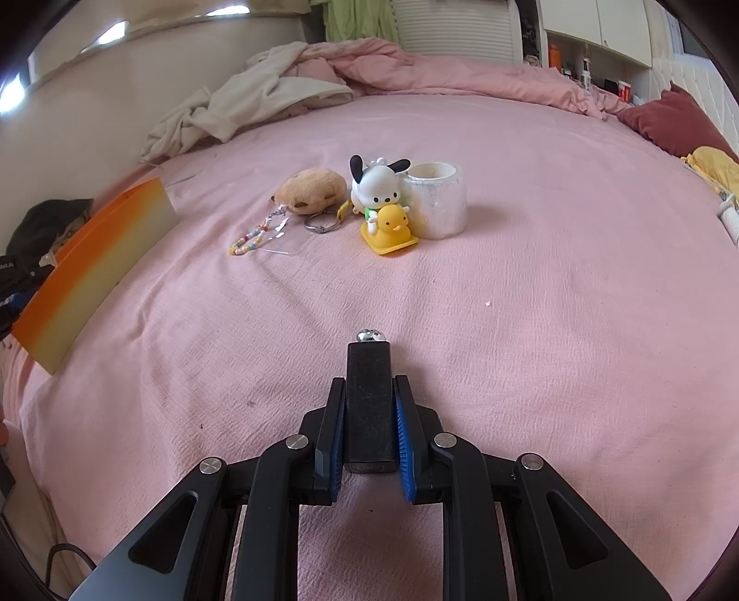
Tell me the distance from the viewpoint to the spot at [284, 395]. 11.2 cm
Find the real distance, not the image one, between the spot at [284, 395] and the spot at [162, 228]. 27.1 cm
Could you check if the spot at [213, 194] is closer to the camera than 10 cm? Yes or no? no
